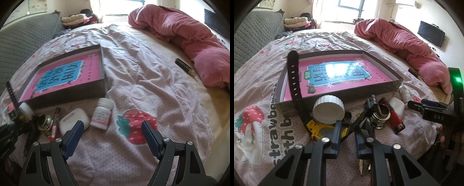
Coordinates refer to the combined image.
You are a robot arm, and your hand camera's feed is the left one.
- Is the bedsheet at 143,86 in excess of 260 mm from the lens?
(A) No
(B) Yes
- A
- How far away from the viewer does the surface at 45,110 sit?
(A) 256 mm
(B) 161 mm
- B
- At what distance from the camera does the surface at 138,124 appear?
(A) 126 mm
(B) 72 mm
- A
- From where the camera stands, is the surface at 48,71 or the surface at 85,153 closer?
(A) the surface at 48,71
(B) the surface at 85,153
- B
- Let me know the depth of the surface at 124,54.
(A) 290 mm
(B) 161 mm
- A
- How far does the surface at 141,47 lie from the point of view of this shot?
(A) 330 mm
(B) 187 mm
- A
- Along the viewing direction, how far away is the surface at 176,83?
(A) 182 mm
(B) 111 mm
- A
